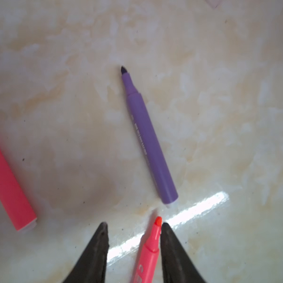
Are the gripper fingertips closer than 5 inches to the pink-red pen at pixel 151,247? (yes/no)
Yes
